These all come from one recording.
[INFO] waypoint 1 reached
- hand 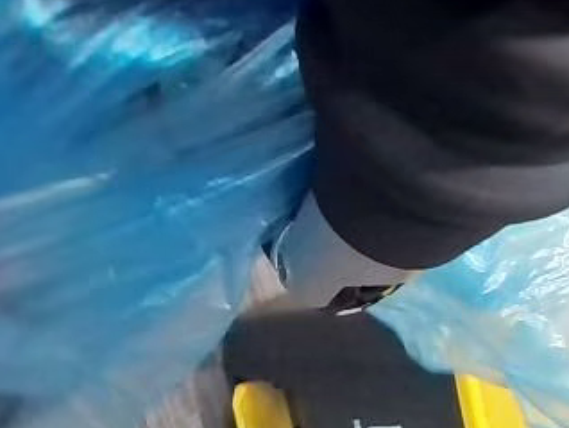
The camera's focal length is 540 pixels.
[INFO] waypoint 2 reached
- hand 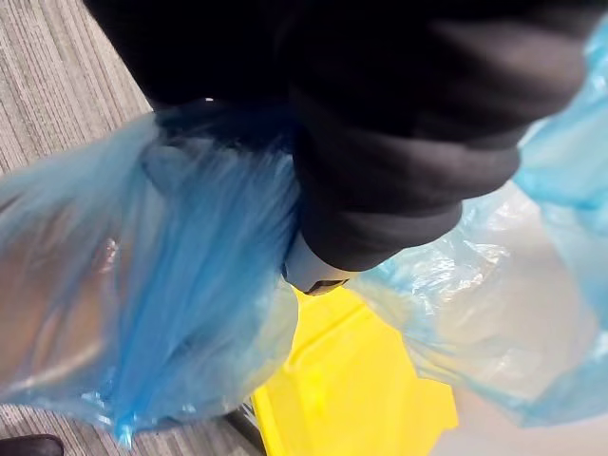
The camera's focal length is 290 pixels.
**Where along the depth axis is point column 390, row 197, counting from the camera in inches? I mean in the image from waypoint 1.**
From the lens, point column 390, row 197 is about 2.9 inches away.

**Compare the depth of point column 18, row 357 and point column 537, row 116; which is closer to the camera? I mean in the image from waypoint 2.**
In the depth comparison of point column 18, row 357 and point column 537, row 116, the closer one is point column 537, row 116.

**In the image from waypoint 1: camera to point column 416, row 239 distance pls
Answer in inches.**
The range from the camera to point column 416, row 239 is 3.1 inches.

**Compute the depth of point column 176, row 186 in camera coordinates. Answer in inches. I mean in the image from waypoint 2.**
Point column 176, row 186 sits 3.6 inches from the camera.

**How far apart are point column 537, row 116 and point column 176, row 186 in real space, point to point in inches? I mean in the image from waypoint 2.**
Point column 537, row 116 and point column 176, row 186 sit about 3.6 inches from each other.

